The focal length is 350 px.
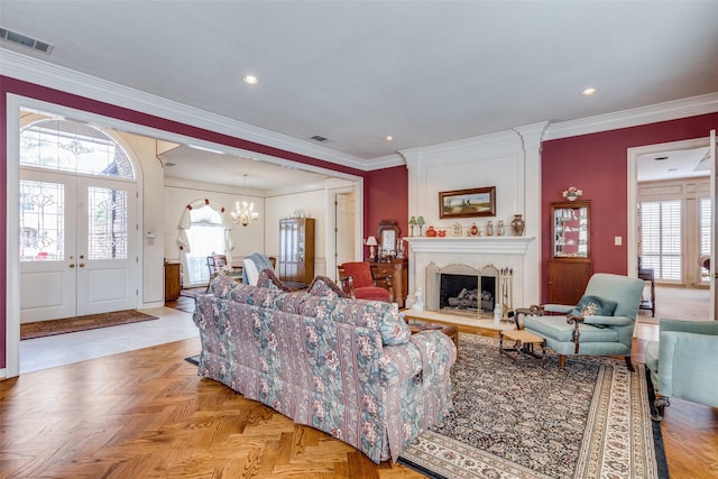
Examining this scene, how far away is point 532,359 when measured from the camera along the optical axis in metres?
3.73

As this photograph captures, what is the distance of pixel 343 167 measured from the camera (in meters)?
6.86

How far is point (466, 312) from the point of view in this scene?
596 cm

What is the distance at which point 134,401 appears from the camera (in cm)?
283

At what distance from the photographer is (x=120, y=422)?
8.18 ft

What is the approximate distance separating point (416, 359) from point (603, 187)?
4232 millimetres

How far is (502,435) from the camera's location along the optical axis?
2.30 m

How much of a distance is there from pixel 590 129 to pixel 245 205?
22.5ft

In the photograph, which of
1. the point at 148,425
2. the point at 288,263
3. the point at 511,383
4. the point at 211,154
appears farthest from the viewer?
the point at 288,263

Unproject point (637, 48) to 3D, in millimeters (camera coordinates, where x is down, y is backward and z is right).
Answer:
(-1638, -3033, 2394)

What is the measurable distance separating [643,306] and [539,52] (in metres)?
5.47

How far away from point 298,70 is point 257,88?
25.8 inches

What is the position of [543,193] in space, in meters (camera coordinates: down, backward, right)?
(-0.69, -5.27, 2.75)

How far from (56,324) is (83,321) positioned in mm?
318

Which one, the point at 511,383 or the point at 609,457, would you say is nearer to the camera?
the point at 609,457

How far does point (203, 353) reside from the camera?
10.9 feet

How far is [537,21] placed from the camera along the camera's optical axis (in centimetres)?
267

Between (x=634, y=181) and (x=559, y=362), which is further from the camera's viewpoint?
(x=634, y=181)

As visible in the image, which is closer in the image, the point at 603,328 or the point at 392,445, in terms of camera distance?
the point at 392,445

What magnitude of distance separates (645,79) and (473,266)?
3.23 m

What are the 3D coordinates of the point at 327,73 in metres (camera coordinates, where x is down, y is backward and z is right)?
(-1.65, -3.51, -0.32)

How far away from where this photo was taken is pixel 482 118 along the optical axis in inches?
189

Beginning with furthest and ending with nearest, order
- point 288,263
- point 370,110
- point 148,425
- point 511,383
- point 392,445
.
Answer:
point 288,263 → point 370,110 → point 511,383 → point 148,425 → point 392,445
